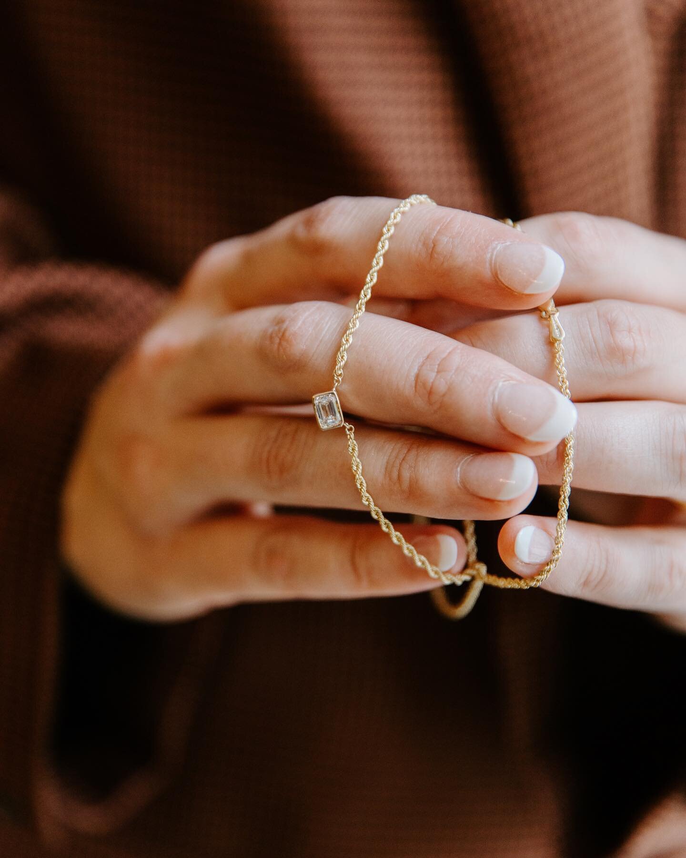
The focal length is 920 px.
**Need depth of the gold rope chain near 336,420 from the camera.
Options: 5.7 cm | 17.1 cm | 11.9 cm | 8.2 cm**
17.1 cm

